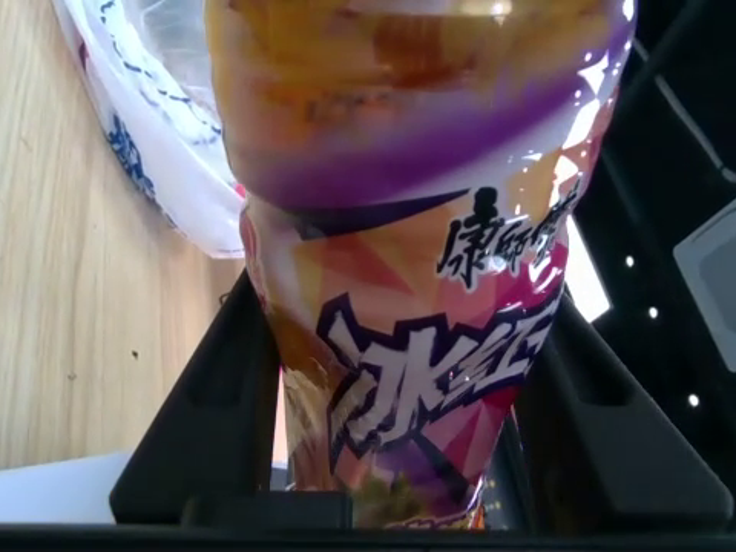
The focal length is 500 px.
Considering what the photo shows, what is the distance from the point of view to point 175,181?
28.0cm

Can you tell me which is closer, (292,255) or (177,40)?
(292,255)

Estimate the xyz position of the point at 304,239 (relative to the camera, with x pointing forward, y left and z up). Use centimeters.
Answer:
(7.2, 0.9, 0.5)

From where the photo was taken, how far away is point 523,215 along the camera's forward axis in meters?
0.070

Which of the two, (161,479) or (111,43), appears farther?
(111,43)

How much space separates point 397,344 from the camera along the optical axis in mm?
77

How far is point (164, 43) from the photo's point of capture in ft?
1.343

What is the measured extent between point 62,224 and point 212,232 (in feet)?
0.422

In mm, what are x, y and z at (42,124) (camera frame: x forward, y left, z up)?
(195, 131, 61)

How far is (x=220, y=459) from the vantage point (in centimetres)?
7.0

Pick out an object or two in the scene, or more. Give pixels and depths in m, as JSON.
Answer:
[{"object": "scanner", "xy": [19, 494], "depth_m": 0.113}]

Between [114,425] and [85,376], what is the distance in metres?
0.029

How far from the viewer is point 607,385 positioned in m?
0.085

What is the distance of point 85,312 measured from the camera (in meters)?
0.201

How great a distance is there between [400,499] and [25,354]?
0.132 m

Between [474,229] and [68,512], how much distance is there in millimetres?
115

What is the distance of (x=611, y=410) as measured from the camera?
7.9cm

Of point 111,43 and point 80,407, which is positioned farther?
point 111,43
